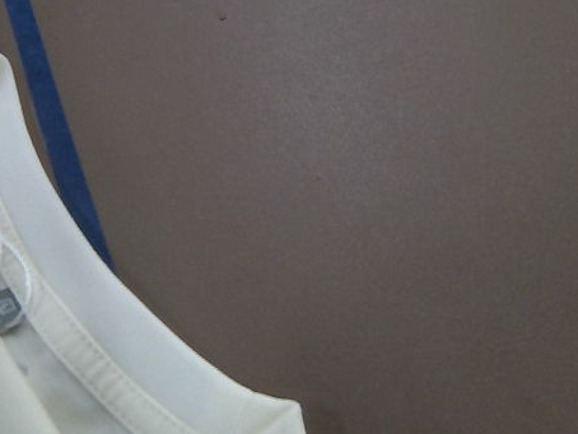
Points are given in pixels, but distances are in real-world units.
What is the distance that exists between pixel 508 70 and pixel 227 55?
0.101 m

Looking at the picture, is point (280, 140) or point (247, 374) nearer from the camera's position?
point (247, 374)

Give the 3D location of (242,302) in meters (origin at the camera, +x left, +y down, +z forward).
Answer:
(0.014, 0.026, 0.183)

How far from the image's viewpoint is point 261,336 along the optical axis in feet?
0.586

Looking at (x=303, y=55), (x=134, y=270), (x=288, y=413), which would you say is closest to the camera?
(x=288, y=413)

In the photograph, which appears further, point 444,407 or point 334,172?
point 334,172

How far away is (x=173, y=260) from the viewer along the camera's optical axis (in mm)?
190

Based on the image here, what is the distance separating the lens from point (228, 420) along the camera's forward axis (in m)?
0.170

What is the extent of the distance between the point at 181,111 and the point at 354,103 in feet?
0.205

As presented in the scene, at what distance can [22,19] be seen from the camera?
0.232m

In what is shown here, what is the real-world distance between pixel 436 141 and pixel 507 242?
0.041m

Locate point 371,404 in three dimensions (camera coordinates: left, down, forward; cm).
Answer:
(-2.3, 5.3, 17.0)

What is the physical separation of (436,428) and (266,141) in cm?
10.5

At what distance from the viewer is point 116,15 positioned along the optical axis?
0.231 m

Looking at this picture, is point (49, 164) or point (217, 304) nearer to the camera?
point (217, 304)

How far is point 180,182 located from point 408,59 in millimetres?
94

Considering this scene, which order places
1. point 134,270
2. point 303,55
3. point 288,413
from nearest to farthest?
point 288,413, point 134,270, point 303,55

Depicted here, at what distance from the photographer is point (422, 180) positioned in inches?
7.74

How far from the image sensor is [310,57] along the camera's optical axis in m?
0.218

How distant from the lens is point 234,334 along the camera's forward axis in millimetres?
179

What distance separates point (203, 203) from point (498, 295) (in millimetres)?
97

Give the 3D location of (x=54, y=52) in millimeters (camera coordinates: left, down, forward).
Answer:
(93, -65, 225)

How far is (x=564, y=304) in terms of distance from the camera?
0.179m
